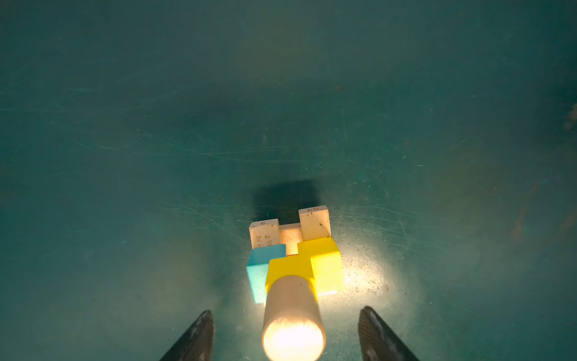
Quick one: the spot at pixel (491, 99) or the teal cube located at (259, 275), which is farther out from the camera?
The spot at pixel (491, 99)
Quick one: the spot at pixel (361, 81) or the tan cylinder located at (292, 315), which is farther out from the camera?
The spot at pixel (361, 81)
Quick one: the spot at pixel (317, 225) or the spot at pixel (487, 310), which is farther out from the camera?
The spot at pixel (487, 310)
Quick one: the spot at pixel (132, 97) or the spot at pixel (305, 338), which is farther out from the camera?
The spot at pixel (132, 97)
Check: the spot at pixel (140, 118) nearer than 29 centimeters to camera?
Yes
